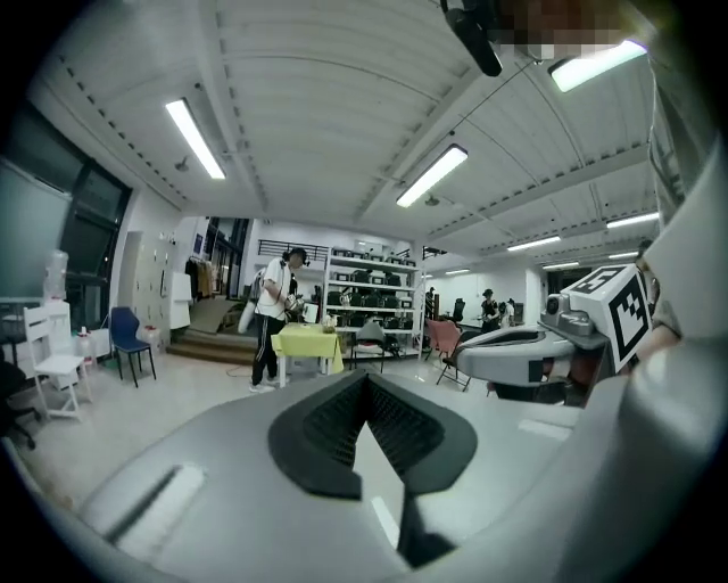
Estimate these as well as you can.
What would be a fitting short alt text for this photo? Gripper's view of a bright indoor workspace
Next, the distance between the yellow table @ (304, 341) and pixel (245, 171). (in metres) 2.35 m
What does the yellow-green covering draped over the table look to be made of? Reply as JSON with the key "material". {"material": "fabric"}
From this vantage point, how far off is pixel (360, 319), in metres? 3.15 m
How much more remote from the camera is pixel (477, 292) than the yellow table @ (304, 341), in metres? 3.62 m
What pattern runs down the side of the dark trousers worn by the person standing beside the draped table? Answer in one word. Stripes
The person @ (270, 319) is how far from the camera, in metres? 1.87 m
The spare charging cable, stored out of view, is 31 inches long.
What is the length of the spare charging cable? 31 inches
